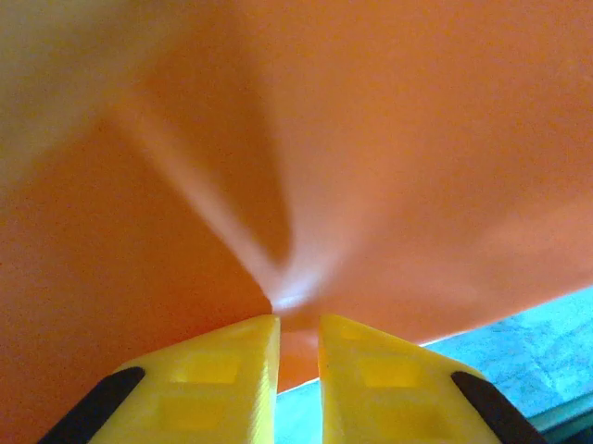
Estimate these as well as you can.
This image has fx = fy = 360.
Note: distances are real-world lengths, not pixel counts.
The distance from the spot at pixel (361, 57) to the spot at pixel (175, 154) is 4cm.
From the viewpoint of this photo, the spot at pixel (361, 57) is 7cm away.
The straight-line distance between the spot at pixel (327, 285) and the spot at pixel (576, 312) is 17cm.
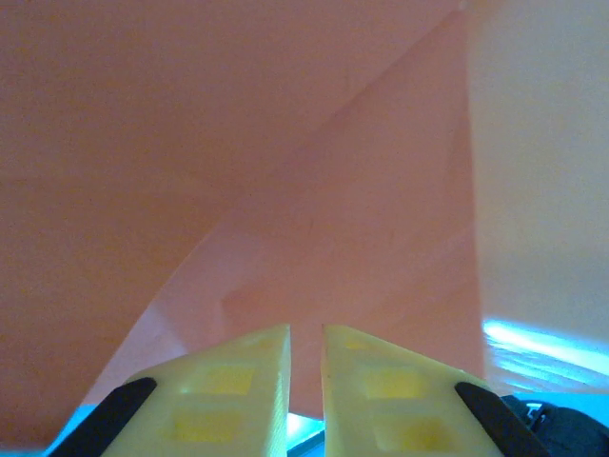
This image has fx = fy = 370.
The distance from the spot at pixel (208, 245) to the spot at pixel (42, 284) is 4cm.
From the viewpoint of this photo, the spot at pixel (99, 208) is 9cm away.
The straight-line distance between the spot at pixel (221, 117) and the spot at pixel (261, 281) is 6cm.
